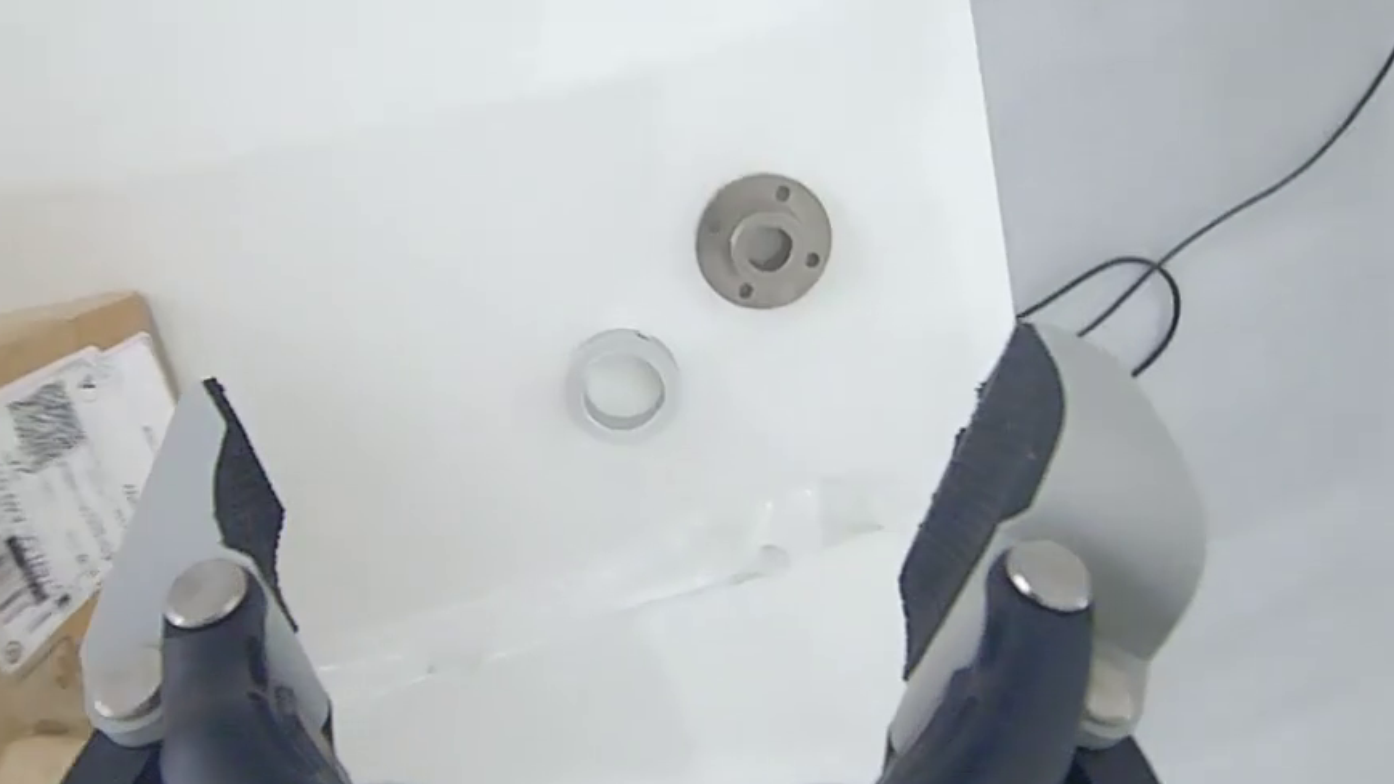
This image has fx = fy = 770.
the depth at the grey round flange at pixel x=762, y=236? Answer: 31.1 centimetres
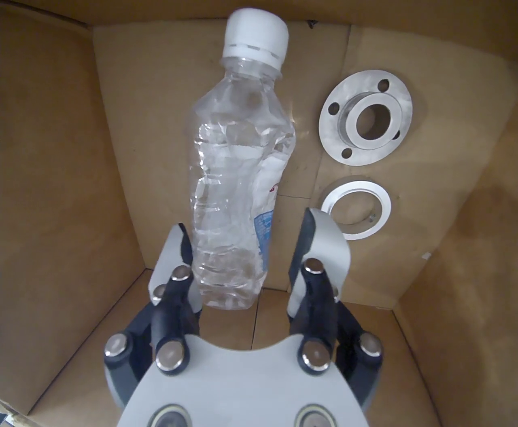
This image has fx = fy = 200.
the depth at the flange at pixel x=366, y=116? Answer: 12.4 centimetres
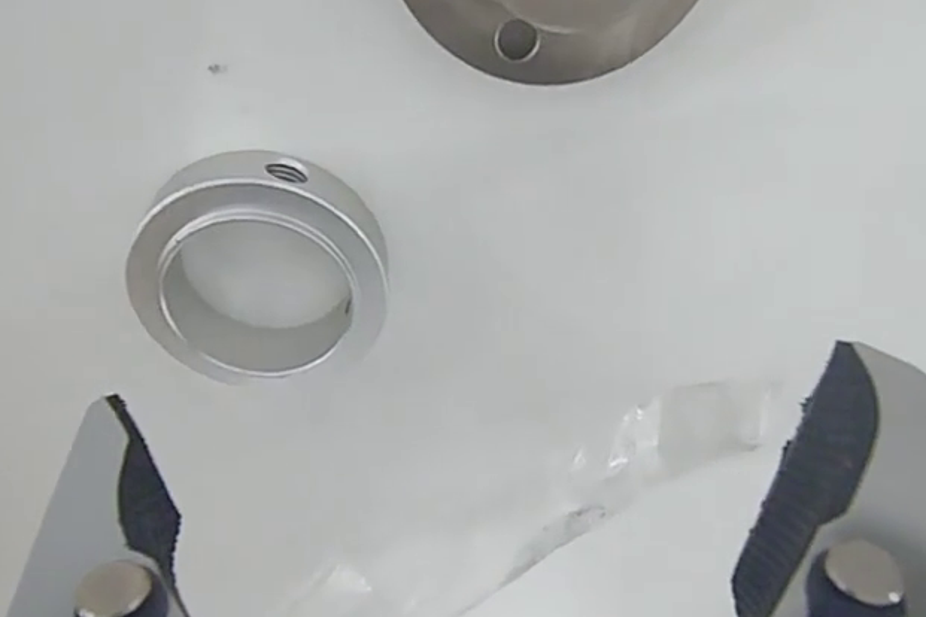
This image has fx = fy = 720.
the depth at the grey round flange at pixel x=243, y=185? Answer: 13.2 centimetres
